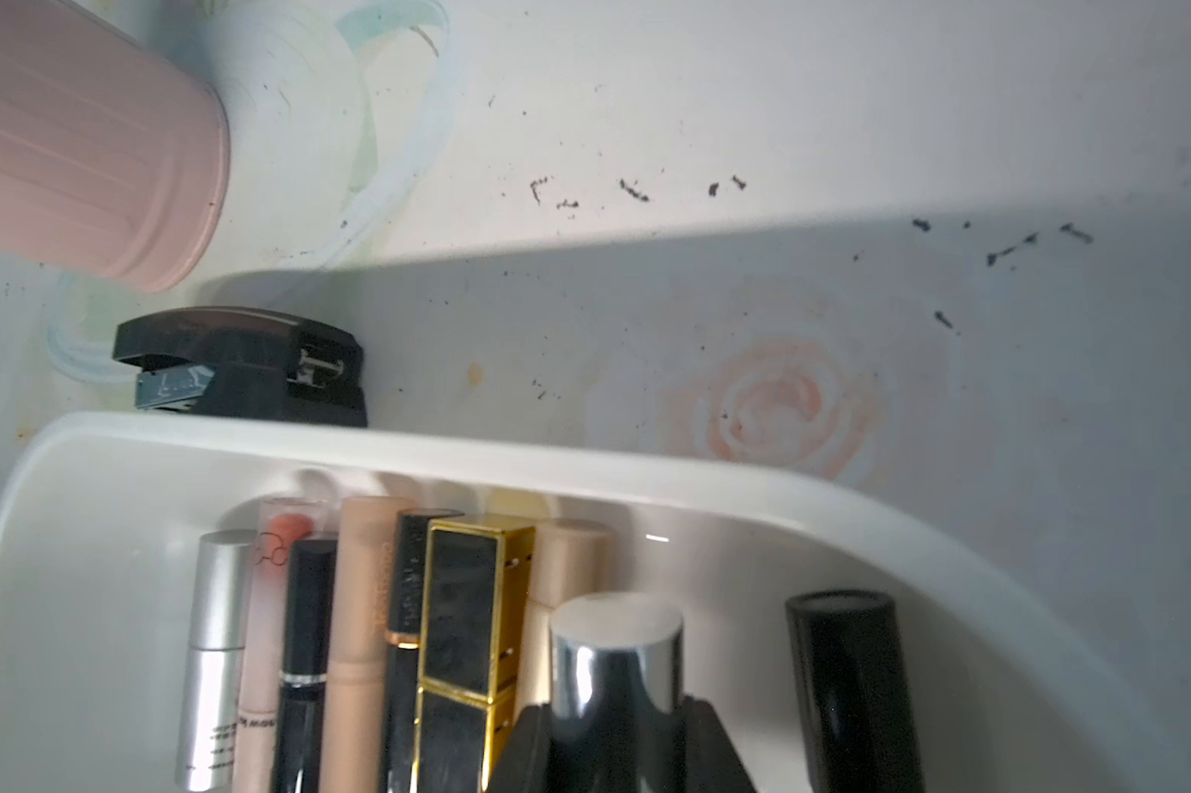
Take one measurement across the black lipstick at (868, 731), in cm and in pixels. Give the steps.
True size ≈ 1.9 cm
Opposite edges: (803, 740), (914, 725)
Size in pixels = √((914 - 803)² + (740 - 725)²) = 112 px
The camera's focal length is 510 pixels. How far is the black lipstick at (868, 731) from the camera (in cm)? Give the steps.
Distance from the camera = focal length · true size / size in pixels = 510 · 1.9 / 112 = 8.7 cm
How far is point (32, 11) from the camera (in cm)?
16.1
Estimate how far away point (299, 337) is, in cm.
15.7
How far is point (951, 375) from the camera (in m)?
0.108
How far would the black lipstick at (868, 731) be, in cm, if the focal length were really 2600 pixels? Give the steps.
Distance from the camera = focal length · true size / size in pixels = 2600 · 1.9 / 112 = 44.1 cm
